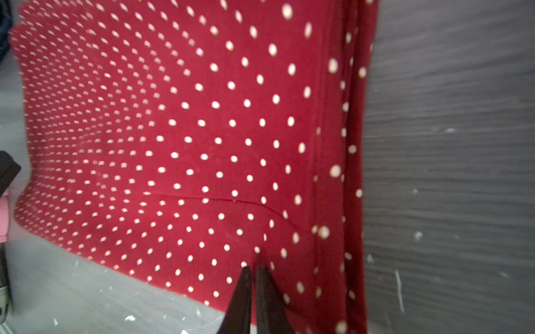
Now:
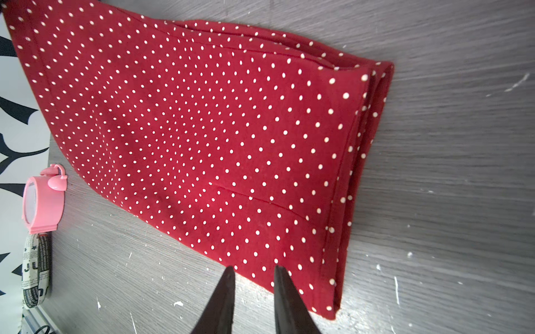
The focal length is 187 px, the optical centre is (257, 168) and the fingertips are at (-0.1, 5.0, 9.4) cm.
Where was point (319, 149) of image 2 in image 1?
[284, 91]
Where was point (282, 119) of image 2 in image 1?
[222, 64]
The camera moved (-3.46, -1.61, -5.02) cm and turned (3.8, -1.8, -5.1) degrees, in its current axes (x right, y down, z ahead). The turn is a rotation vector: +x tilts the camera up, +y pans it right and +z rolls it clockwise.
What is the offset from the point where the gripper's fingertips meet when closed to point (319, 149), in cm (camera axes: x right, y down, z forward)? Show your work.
Match in image 1: (284, 91)
Lens distortion: small
Corrected for the turn = (284, 91) rotated by (-3.8, 1.8, 5.1) degrees = (295, 108)
Disparity in y = 108 - 149 = -41 px
Pixels from centre = 108 - 168 = -60 px
Depth = (focal length * move down - pixels from centre * move ahead) / disparity = (187 * (-1.61) - (-60) * (-5.02)) / (-41) = (-301.07 - 301.2) / (-41) = -602.27 / (-41) = 14.7 cm
Right of the camera = (x - centre x) * depth / focal length = (319 - 257) * 14.7 / 187 = 4.9 cm
Down from the camera = (y - centre y) * depth / focal length = (149 - 168) * 14.7 / 187 = -1.5 cm
From the fingertips = (right, down, depth) - fingertips = (4.9, -1.5, 14.7) - (-0.1, 5.0, 9.4) = (5.0, -6.5, 5.3) cm
Would closing now pinch that exact spot? no
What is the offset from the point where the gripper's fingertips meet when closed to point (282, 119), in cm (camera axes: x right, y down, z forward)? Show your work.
Match in image 1: (222, 64)
Lens distortion: small
Corrected for the turn = (222, 64) rotated by (-3.8, 1.8, 5.1) degrees = (238, 78)
Disparity in x = 238 - 282 = -44 px
Pixels from centre = 238 - 257 = -19 px
Depth = (focal length * move right - pixels from centre * move ahead) / disparity = (187 * (-3.46) - (-19) * (-5.02)) / (-44) = (-647.02 - 95.38) / (-44) = -742.4 / (-44) = 16.9 cm
Right of the camera: about 2.3 cm
Down from the camera: about -4.2 cm
From the fingertips = (right, down, depth) - fingertips = (2.3, -4.2, 16.9) - (-0.1, 5.0, 9.4) = (2.4, -9.2, 7.5) cm
Would closing now pinch that exact spot? no
